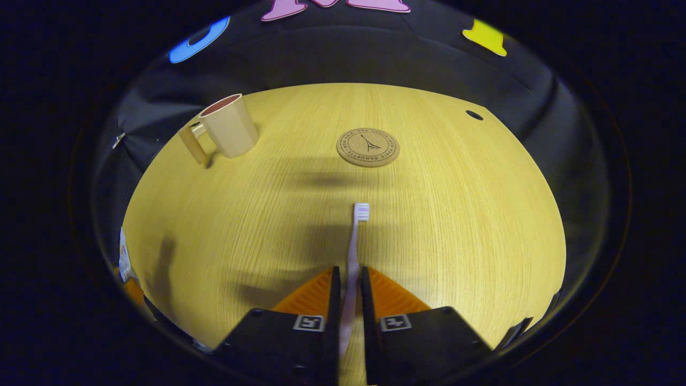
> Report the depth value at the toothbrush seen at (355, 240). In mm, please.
166 millimeters
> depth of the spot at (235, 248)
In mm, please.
165 millimeters
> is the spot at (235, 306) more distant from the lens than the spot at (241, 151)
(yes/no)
no
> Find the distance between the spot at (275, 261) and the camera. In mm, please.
158 millimeters
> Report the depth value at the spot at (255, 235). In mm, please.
175 millimeters
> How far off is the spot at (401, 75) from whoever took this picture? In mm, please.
363 millimeters
